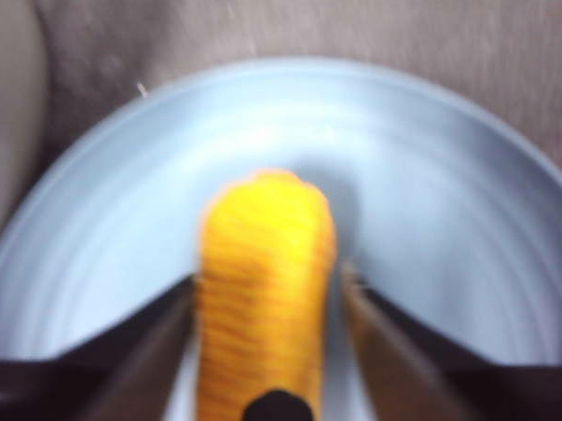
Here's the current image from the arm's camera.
Input: Splitting the image down the middle, would the right piece hold less or more of the plate at (446, 203) than the left piece?
Output: more
Input: If x were measured rightward from the left edge, which of the plate at (446, 203) and the image centre would have the higher x, the object or the centre?
Output: the object
